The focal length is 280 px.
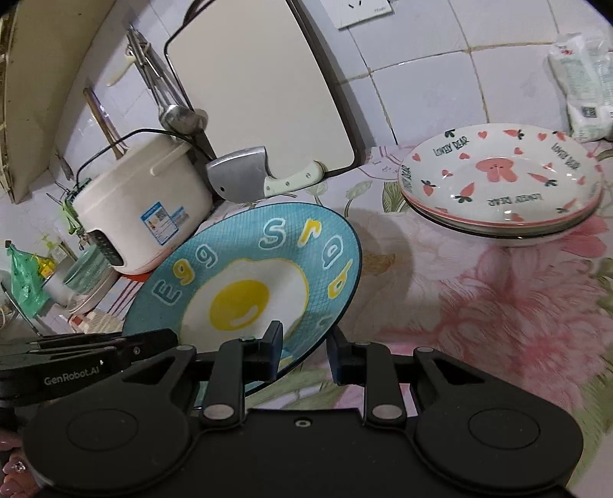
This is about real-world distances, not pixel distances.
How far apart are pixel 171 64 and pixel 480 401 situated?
613 millimetres

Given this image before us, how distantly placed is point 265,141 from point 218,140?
4.21 inches

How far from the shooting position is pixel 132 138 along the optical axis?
0.61 m

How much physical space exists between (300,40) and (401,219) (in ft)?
0.93

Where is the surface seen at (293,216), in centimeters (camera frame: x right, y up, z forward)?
(-0.7, 4.1, 23.0)

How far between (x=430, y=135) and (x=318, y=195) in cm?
19.5

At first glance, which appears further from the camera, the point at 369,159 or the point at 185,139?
the point at 185,139

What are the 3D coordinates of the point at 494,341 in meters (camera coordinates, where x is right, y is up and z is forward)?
(0.112, -0.044, 0.135)

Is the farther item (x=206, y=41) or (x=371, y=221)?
(x=206, y=41)

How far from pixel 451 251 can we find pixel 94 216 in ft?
1.68

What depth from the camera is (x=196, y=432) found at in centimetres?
5.2

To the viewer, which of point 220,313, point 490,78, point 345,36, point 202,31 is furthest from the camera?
point 202,31

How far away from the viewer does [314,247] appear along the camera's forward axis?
20.5 centimetres

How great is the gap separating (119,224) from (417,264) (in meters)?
0.45

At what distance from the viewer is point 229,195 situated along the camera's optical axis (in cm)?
52.3

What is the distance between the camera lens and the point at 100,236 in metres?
0.42

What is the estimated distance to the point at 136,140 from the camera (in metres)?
0.61

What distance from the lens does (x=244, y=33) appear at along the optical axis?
12.48 inches

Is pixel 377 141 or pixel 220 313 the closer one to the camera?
pixel 220 313

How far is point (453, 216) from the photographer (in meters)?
0.17

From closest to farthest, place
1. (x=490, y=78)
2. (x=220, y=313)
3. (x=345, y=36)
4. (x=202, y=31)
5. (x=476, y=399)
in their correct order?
(x=476, y=399), (x=220, y=313), (x=490, y=78), (x=345, y=36), (x=202, y=31)

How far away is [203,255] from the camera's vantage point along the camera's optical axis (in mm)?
244

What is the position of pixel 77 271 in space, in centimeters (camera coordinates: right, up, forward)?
(-53.6, -1.1, 52.5)
